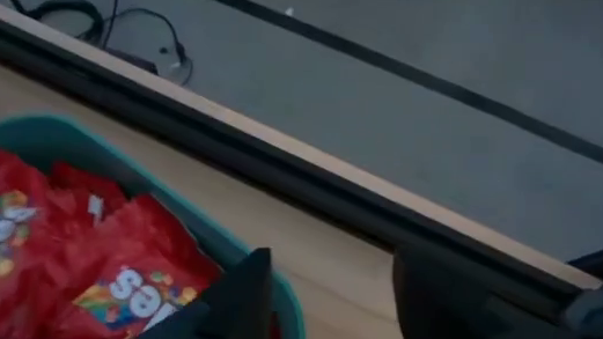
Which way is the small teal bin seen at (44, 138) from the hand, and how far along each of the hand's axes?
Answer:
left 115 millimetres, up 23 millimetres, forward 62 millimetres
